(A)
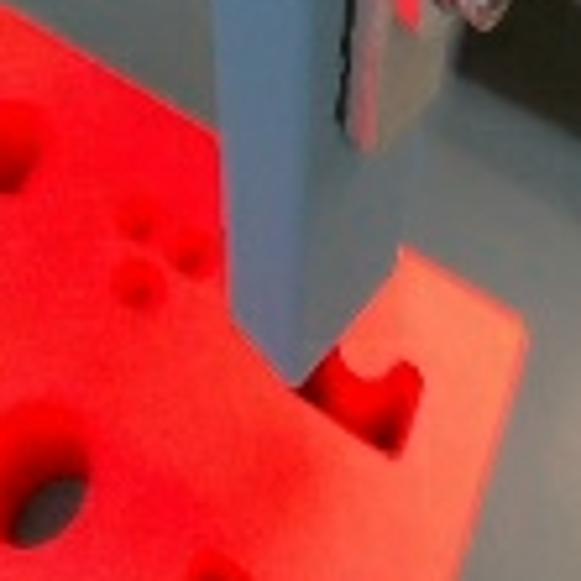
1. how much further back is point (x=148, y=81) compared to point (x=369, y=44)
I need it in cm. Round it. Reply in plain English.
The depth of point (x=148, y=81) exceeds that of point (x=369, y=44) by 25 centimeters.
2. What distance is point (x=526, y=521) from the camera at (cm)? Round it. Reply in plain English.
Point (x=526, y=521) is at a depth of 31 centimeters.
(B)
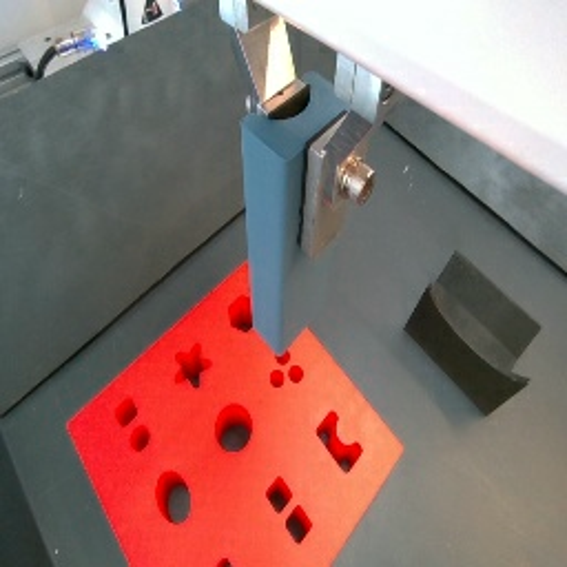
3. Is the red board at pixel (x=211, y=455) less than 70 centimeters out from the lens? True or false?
true
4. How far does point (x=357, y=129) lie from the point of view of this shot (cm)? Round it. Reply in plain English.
From the viewpoint of this photo, point (x=357, y=129) is 11 centimeters away.
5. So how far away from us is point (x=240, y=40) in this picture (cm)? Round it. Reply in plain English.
In this image, the depth of point (x=240, y=40) is roughly 12 centimeters.
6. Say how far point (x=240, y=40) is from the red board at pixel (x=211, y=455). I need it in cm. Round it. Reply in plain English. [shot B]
As the crow flies, point (x=240, y=40) to the red board at pixel (x=211, y=455) is 28 centimeters.
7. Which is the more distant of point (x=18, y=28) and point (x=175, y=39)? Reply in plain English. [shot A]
Given point (x=18, y=28) and point (x=175, y=39), the farther one from the lens is point (x=175, y=39).
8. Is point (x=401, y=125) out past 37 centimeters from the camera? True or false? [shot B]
true
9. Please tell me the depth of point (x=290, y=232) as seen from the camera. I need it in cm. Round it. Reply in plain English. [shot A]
From the lens, point (x=290, y=232) is about 16 centimeters away.
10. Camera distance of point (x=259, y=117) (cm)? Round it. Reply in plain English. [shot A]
The range from the camera to point (x=259, y=117) is 14 centimeters.
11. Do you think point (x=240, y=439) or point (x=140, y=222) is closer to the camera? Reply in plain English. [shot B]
Of point (x=240, y=439) and point (x=140, y=222), the camera is closer to point (x=240, y=439).
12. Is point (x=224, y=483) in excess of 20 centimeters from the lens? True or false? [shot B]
true
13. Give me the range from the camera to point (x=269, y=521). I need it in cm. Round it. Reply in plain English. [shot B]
Point (x=269, y=521) sits 30 centimeters from the camera.
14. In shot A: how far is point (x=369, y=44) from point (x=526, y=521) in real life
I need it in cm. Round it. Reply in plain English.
Straight-line distance, point (x=526, y=521) to point (x=369, y=44): 22 centimeters.
